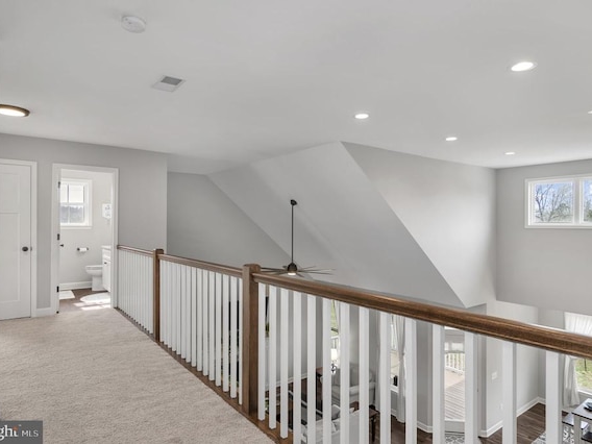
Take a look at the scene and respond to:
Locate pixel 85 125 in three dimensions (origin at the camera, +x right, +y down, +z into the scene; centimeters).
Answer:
(-236, -109, 425)

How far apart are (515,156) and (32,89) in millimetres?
6223

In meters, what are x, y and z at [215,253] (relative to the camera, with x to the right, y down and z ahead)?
(-1.71, 0.67, 7.94)

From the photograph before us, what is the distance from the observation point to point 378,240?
6.25 m

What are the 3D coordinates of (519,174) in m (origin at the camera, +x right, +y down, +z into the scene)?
(4.14, -0.88, 6.80)

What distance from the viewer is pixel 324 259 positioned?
8043mm

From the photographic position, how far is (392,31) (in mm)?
2130

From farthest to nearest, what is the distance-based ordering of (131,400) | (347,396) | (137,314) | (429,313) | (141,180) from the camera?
(141,180) > (137,314) > (131,400) > (347,396) > (429,313)

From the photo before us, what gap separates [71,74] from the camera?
9.34ft

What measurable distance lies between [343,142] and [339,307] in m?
3.43

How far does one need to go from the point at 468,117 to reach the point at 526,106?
0.51 meters

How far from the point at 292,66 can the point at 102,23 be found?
3.85ft

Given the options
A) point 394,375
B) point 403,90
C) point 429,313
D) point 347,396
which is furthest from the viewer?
point 394,375

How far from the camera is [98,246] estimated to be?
785cm

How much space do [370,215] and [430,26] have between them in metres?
3.86

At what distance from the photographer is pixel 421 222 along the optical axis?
570 centimetres

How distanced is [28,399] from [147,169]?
12.2 ft

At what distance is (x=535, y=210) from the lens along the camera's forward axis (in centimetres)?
675

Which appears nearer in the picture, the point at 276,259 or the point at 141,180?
the point at 141,180

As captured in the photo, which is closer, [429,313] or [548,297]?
[429,313]

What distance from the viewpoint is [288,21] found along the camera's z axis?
2058mm

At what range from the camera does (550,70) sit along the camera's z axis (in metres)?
2.58

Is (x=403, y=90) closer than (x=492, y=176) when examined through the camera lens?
Yes
